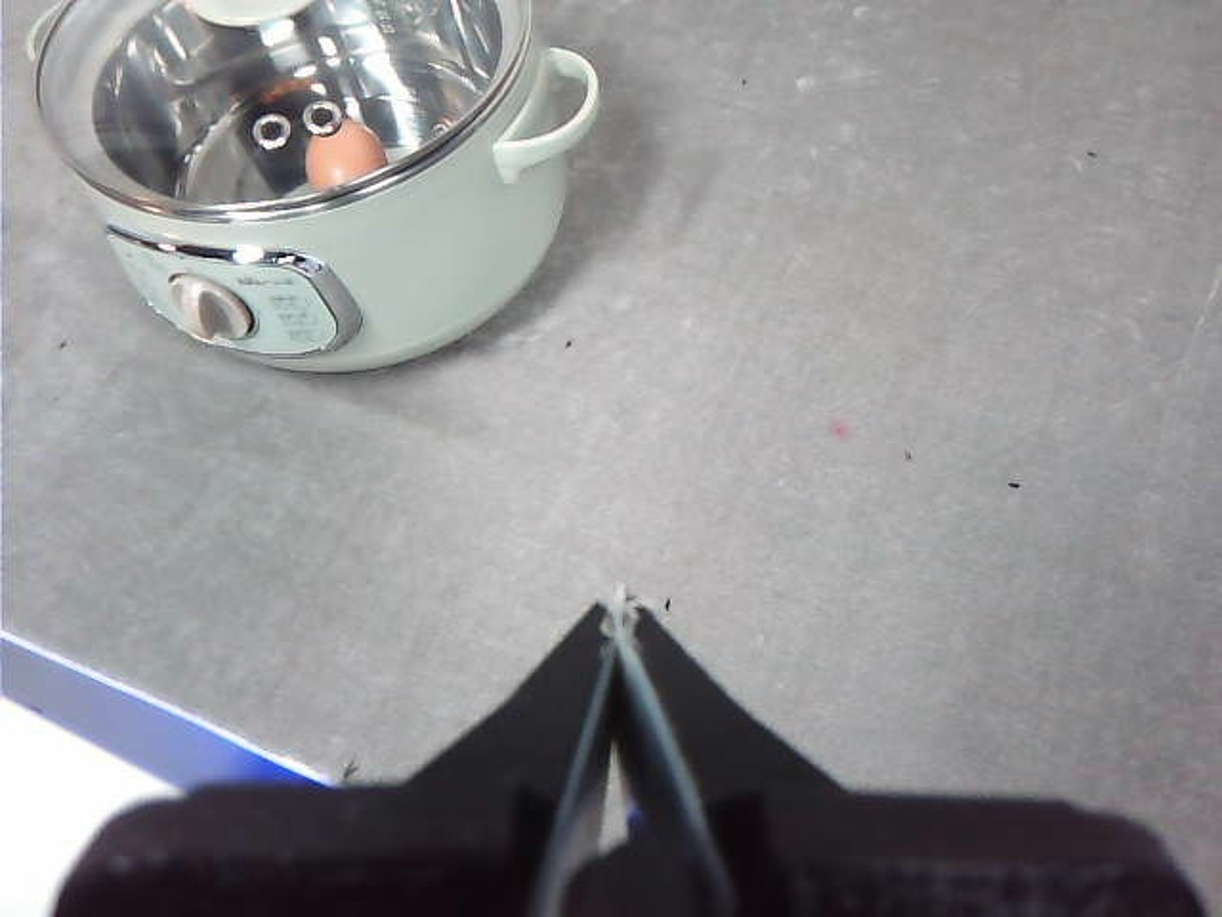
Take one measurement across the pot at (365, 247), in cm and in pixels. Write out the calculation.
Actual span ~ 21.7 cm
Edges: (88, 187), (566, 187)
Apparent span = 566 - 88 = 478 px
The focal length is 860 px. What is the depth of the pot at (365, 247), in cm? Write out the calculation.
Depth = focal length * actual span / apparent span = 860 * 21.7 / 478 = 39.0 cm
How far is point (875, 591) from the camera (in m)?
0.41
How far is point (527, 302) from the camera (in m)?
0.50
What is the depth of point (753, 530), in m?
0.43
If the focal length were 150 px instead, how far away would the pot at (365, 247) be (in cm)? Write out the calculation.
Depth = focal length * actual span / apparent span = 150 * 21.7 / 478 = 6.8 cm
